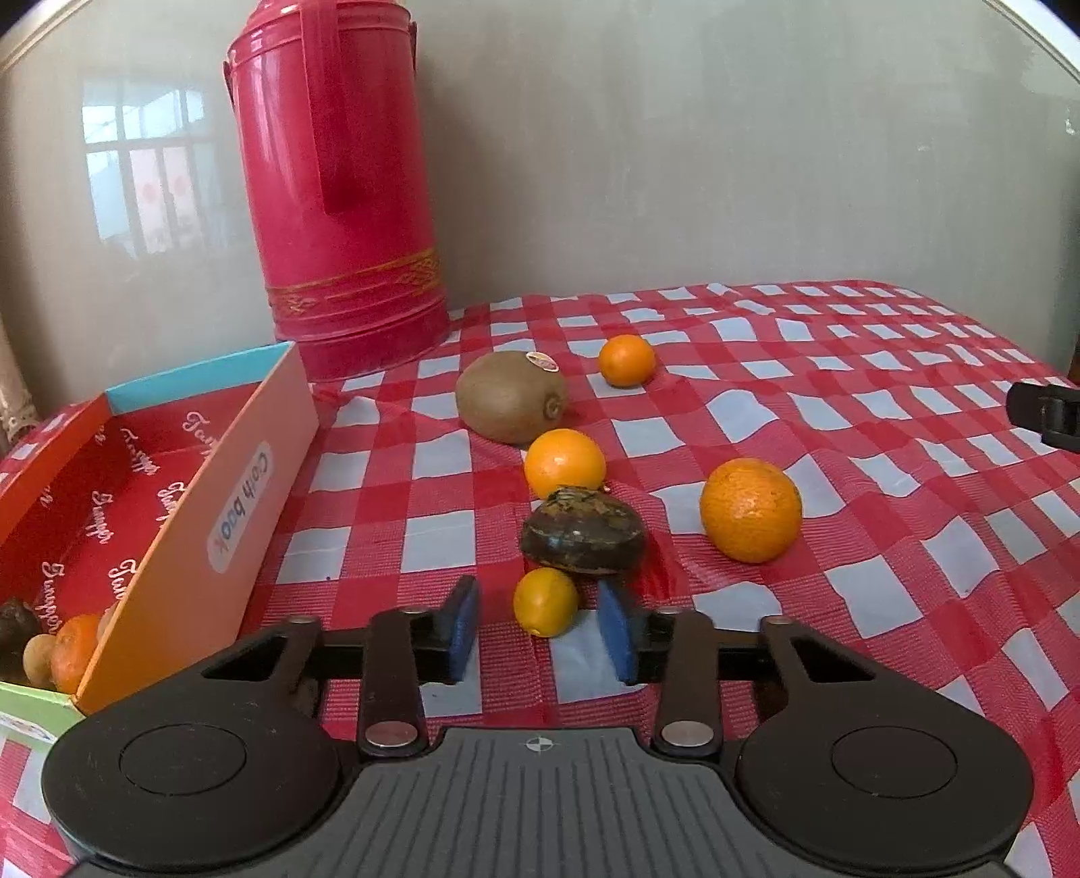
Moving the center of a region of interest from the orange @ [751, 507] over to the tall red thermos flask, is the horizontal move to the right or left?
left
Suppose the frame gets spun around a half turn. Would the kiwi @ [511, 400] then be to the left or right of the tall red thermos flask?
left
If you covered the half of the photo that does show the part of the shallow box @ [148, 498], which half would stay visible, left or right?
right
Would it be a mistake to describe the orange @ [751, 507] as being to the right of the kiwi in this photo?
no
Does the kiwi fall short of being as close to the camera as the orange @ [751, 507]?
yes
